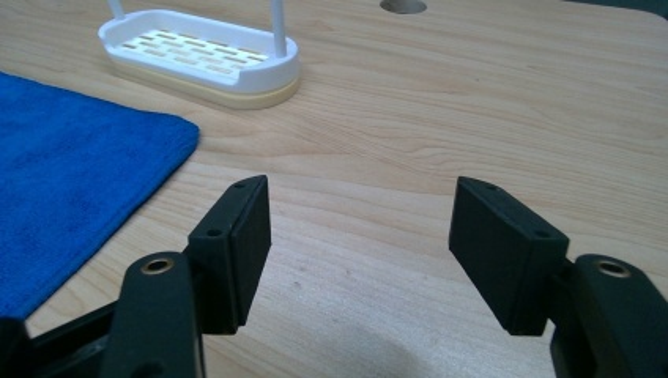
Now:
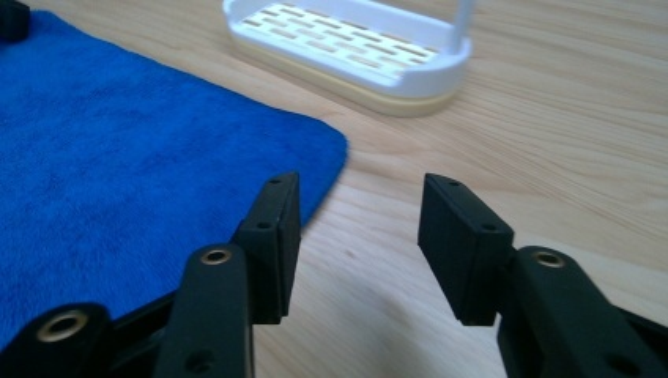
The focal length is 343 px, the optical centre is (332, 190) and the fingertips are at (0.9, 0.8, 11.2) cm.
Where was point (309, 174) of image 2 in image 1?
[160, 154]
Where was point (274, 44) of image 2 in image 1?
[145, 61]
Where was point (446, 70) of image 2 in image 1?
[274, 68]
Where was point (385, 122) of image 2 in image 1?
[235, 114]
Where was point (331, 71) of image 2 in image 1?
[190, 78]
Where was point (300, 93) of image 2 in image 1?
[168, 99]
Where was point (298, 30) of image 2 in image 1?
[169, 50]
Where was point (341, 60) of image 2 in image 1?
[200, 70]
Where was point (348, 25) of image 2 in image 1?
[212, 44]
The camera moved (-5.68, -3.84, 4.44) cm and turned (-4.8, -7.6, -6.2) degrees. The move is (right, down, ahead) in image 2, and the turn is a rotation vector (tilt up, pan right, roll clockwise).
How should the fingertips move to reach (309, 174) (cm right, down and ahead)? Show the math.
Same point in image 1: (160, 154)
Lens distortion: small
Without the rotation = (160, 154) rotated by (4.8, 7.6, 6.2) degrees = (218, 112)
Parallax in x = 218 − 309 = -91 px
Pixels from centre = 218 − 332 = -114 px
Depth = (focal length × move right − pixels from centre × move ahead) / parallax = (343 × (-5.68) − (-114) × 4.44) / (-91) = (-1948.24 − (-506.16)) / (-91) = -1442.08 / (-91) = 15.8 cm
Right of the camera = (x − centre x) × depth / focal length = (309 − 332) × 15.8 / 343 = -1.1 cm
Down from the camera = (y − centre y) × depth / focal length = (174 − 190) × 15.8 / 343 = -0.7 cm
From the fingertips = (right, down, depth) − fingertips = (-1.1, -0.7, 15.8) − (0.9, 0.8, 11.2) = (-2.0, -1.5, 4.6) cm
Between the fingers? no
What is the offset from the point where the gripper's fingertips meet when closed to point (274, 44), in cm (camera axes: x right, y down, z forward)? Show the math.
Same point in image 1: (145, 61)
Lens distortion: small
Without the rotation = (145, 61) rotated by (4.8, 7.6, 6.2) degrees = (210, 19)
Parallax in x = 210 − 274 = -64 px
Pixels from centre = 210 − 332 = -122 px
Depth = (focal length × move right − pixels from centre × move ahead) / parallax = (343 × (-5.68) − (-122) × 4.44) / (-64) = (-1948.24 − (-541.68)) / (-64) = -1406.56 / (-64) = 22.0 cm
Right of the camera = (x − centre x) × depth / focal length = (274 − 332) × 22.0 / 343 = -3.7 cm
Down from the camera = (y − centre y) × depth / focal length = (44 − 190) × 22.0 / 343 = -9.4 cm
From the fingertips = (right, down, depth) − fingertips = (-3.7, -9.4, 22.0) − (0.9, 0.8, 11.2) = (-4.6, -10.2, 10.8) cm
Between the fingers? no
